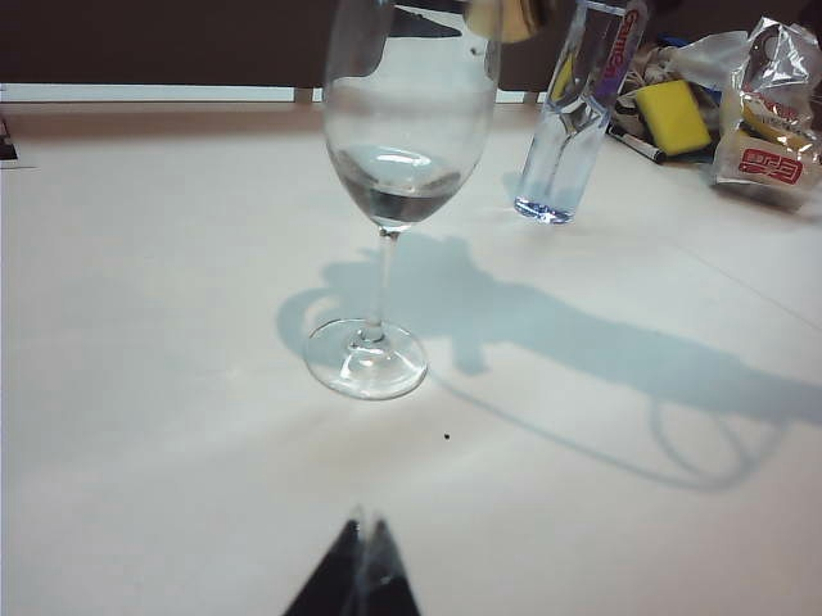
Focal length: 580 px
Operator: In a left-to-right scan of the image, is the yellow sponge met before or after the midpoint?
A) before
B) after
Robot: B) after
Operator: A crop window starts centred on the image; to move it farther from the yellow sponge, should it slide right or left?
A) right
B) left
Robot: B) left
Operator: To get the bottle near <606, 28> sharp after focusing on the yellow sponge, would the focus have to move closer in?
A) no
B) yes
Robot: B) yes
